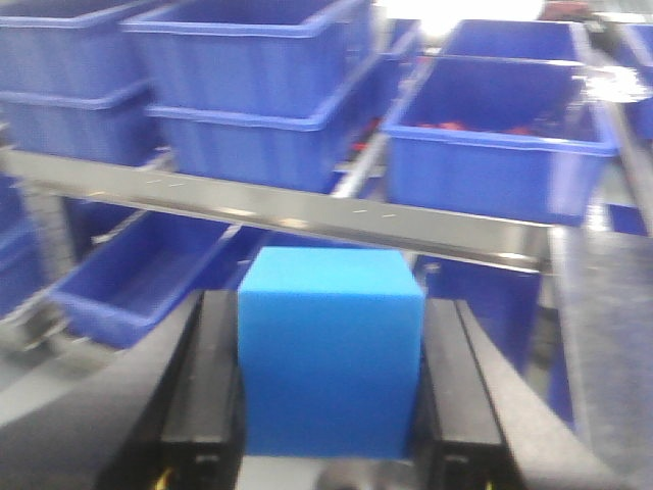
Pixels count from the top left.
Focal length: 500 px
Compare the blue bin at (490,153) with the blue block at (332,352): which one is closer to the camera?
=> The blue block.
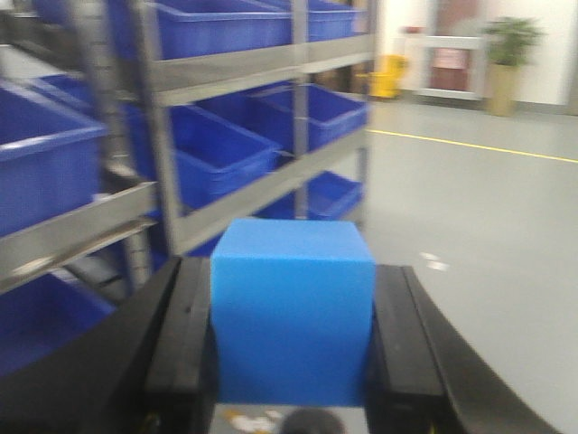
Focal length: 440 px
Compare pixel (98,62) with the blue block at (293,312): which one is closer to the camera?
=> The blue block at (293,312).
